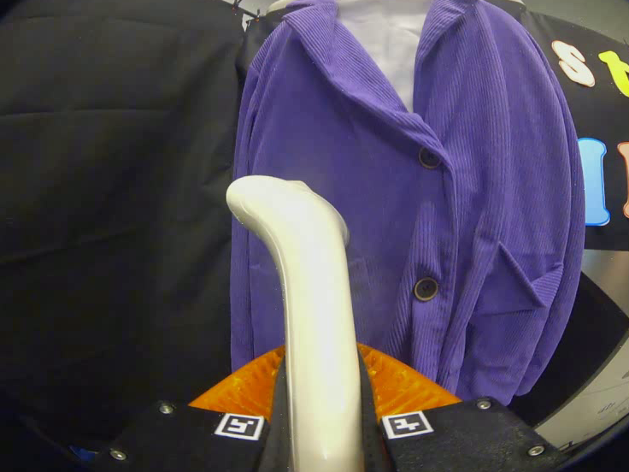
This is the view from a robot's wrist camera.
The real-world distance between the purple corduroy jacket seen at (450, 189) and the white garment steamer seen at (314, 309) is approximately 156 mm.
From the lens, the white garment steamer seen at (314, 309) is about 119 mm away.
Depth-wise, the point at (388, 315) exceeds the purple corduroy jacket seen at (450, 189) by 38 mm.
The point at (369, 342) and the point at (414, 292) differ in depth, and the closer of them is the point at (414, 292).
Comparing the point at (265, 261) and the point at (202, 93), the smaller distance from the camera belongs to the point at (265, 261).
From the lens, the point at (304, 55) is about 219 mm away.
The depth of the point at (515, 170) is 189 mm.
